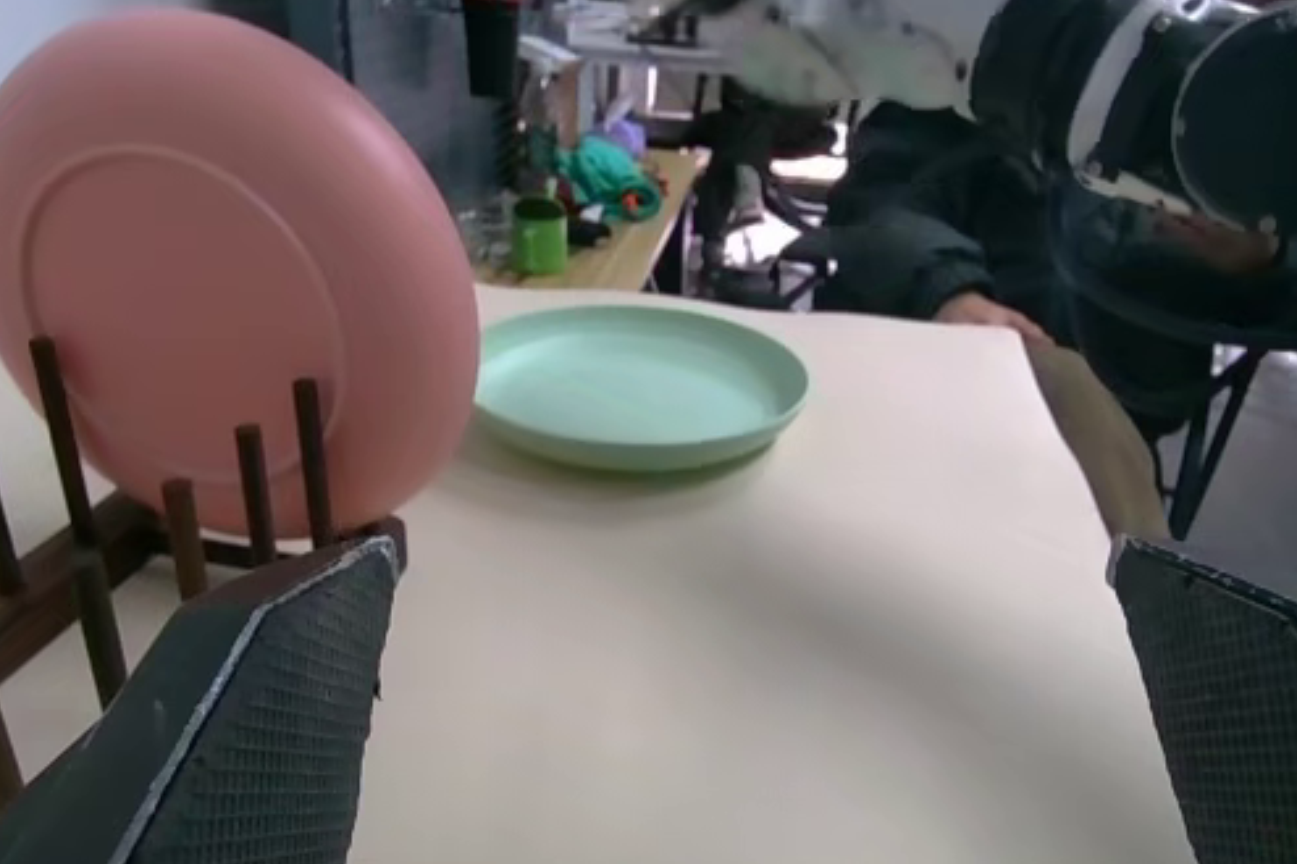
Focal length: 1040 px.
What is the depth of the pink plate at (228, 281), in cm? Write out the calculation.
Real span ~ 18.0 cm
Edges: (21, 64), (422, 483)
Span in the image = sqrt((422 - 21)**2 + (483 - 64)**2) = 580 px
Distance from the camera = focal length * real span / span in the image = 1040 * 18.0 / 580 = 32.3 cm
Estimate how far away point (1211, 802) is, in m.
0.085
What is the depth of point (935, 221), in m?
1.000
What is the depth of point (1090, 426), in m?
0.790
